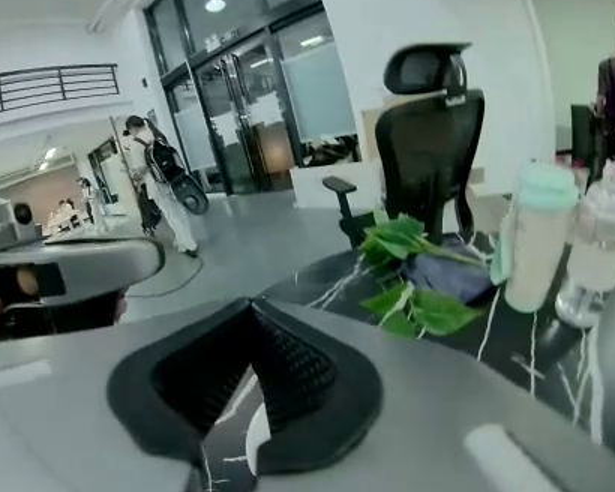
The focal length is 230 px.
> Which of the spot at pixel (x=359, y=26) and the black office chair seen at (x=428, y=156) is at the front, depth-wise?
The black office chair seen at (x=428, y=156) is closer to the camera.
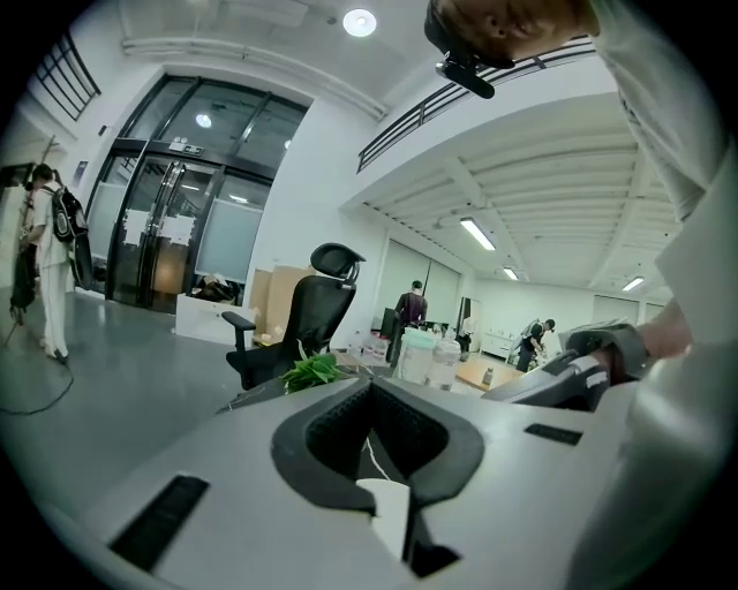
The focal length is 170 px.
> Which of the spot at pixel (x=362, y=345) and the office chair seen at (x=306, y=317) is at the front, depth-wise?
The office chair seen at (x=306, y=317) is closer to the camera.
